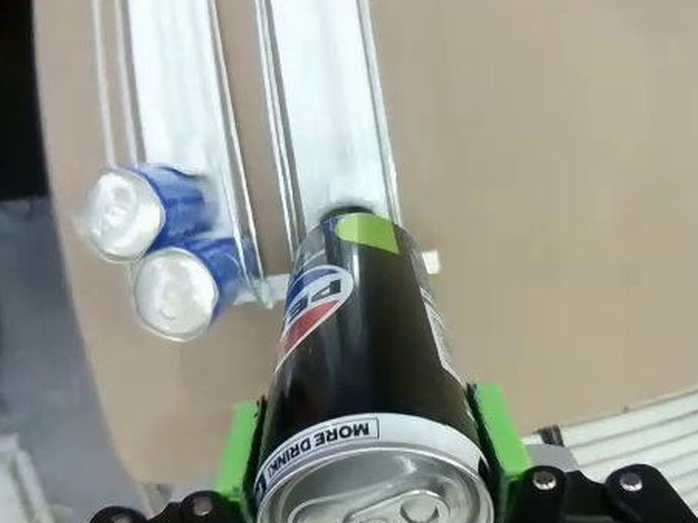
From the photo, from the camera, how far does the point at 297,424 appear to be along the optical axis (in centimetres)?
11.6

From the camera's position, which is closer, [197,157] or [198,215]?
[198,215]

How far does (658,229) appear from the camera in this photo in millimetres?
432

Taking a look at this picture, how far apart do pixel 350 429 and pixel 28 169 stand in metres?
1.037

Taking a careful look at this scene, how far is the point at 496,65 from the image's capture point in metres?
0.412

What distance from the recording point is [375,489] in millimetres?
108

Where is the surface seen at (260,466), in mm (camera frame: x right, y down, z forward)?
(-20, 45, 117)

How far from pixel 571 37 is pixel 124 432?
0.511 m

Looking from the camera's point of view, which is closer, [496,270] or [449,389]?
[449,389]

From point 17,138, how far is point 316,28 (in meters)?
0.791

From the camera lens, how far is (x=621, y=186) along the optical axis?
0.427m

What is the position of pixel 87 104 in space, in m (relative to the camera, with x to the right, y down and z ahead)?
(-0.216, -0.130, 0.416)

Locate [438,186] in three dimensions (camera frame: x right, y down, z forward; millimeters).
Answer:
(70, -58, 427)

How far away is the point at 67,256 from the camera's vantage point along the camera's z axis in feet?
1.425

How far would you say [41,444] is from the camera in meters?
1.440

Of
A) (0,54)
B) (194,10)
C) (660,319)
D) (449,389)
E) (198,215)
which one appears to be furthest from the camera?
(0,54)

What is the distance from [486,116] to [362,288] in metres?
0.301

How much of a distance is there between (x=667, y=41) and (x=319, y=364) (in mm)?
449

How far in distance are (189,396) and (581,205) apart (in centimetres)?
36.4

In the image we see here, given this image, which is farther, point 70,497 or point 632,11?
point 70,497

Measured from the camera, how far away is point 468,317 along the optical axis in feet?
1.454

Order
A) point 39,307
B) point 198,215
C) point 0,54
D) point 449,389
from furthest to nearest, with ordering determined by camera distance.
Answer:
point 39,307
point 0,54
point 198,215
point 449,389

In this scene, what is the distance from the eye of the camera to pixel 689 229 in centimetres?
43.2
